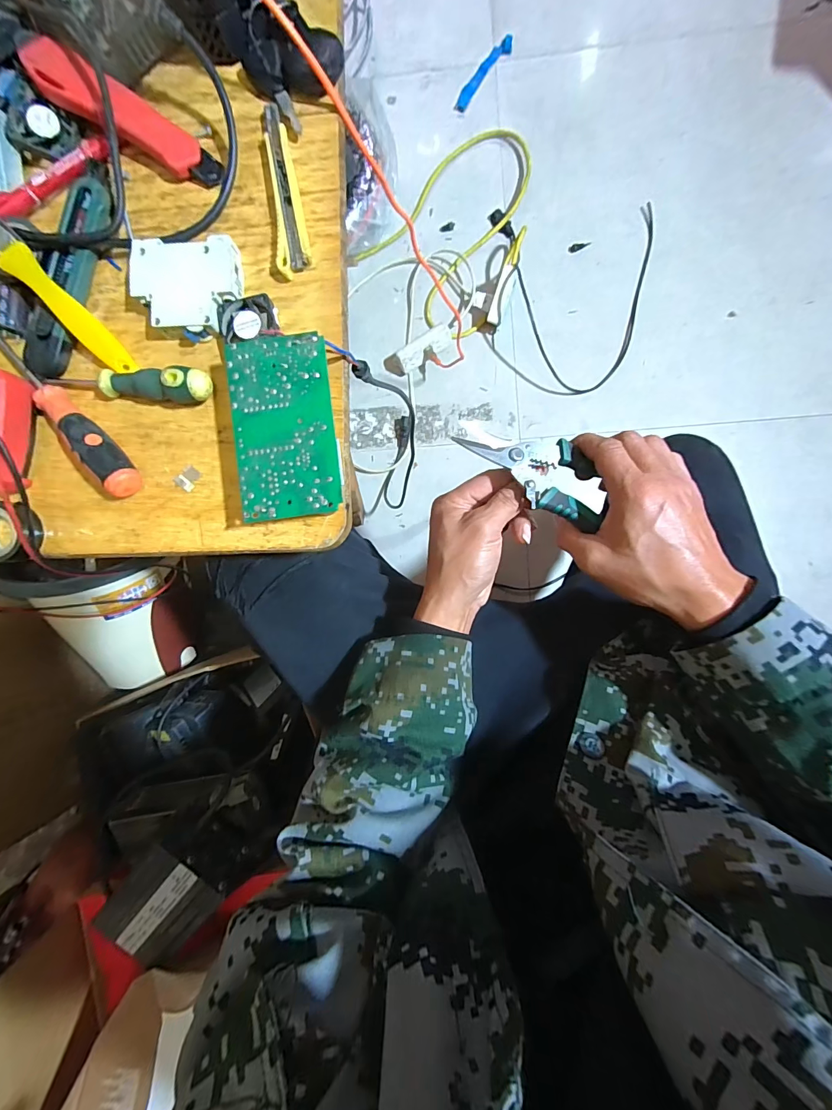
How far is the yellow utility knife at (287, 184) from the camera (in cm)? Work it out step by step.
Edges: (274, 104), (291, 280)
True size across the view ≈ 13.3 cm
Apparent size = √((291 − 274)² + (280 − 104)²) = 177 px
Focal length ≈ 400 px
Distance from the camera = focal length × true size ÷ apparent size = 400 × 13.3 ÷ 177 = 30.1 cm
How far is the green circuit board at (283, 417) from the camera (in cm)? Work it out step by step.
Edges: (269, 334), (290, 519)
True size across the view ≈ 13.3 cm
Apparent size = √((290 − 269)² + (519 − 334)²) = 186 px
Distance from the camera = focal length × true size ÷ apparent size = 400 × 13.3 ÷ 186 = 28.6 cm
